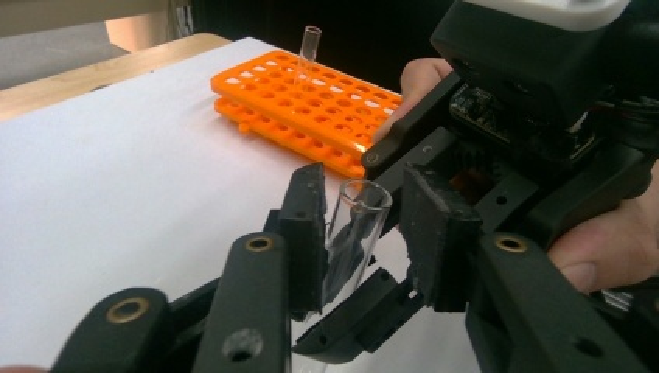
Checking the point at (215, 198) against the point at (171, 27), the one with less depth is the point at (215, 198).
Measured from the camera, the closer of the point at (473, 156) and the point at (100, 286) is the point at (473, 156).
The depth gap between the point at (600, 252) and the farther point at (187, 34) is 163.4 centimetres.
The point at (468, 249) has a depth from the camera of 8.5 centimetres.
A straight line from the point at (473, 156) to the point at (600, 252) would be 4.0 centimetres long.
